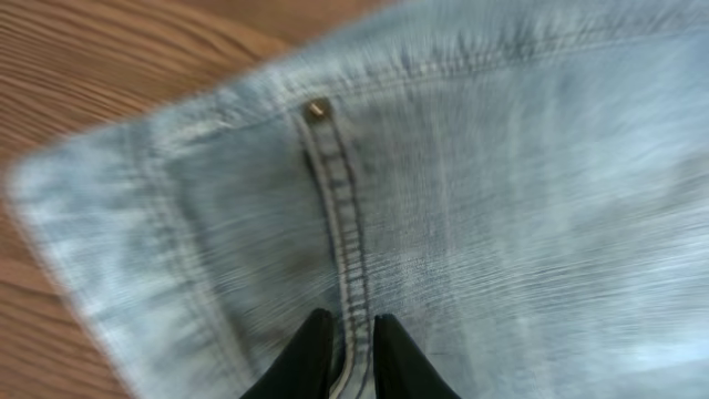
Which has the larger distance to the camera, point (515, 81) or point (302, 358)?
point (515, 81)
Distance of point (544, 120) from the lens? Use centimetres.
17.4
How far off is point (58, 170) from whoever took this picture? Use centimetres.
19.4
